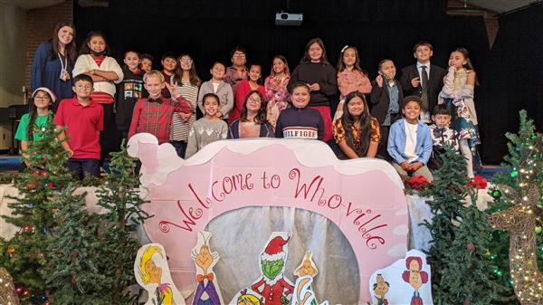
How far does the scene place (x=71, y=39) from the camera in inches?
222

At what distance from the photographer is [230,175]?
3.64 meters

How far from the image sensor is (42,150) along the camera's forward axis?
3.38 meters

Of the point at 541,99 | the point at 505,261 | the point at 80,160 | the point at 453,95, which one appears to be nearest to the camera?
the point at 505,261

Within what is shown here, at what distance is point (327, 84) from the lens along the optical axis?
6.20 m

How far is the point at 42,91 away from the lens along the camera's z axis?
493 centimetres

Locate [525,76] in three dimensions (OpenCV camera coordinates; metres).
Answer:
(4.54, -1.36, 9.81)

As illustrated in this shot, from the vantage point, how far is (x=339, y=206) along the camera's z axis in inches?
141

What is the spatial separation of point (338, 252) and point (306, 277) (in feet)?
1.09

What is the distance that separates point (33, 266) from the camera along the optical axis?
11.0ft

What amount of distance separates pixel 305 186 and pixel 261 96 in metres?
1.70

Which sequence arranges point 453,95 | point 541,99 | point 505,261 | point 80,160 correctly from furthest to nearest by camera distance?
point 541,99 > point 453,95 > point 80,160 > point 505,261

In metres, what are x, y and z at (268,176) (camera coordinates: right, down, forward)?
(-0.02, 0.16, 3.63)

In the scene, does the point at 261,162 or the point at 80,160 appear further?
the point at 80,160

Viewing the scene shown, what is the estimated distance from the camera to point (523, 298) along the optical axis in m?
3.03

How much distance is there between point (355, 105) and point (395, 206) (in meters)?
1.44

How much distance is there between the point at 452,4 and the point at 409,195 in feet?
29.6

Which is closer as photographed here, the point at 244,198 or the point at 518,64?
the point at 244,198

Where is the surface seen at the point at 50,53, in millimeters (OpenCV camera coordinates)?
(-2292, -1022, 5688)

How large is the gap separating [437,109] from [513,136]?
211 cm

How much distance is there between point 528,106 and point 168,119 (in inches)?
285

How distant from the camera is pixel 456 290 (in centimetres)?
319

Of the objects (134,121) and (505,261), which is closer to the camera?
(505,261)
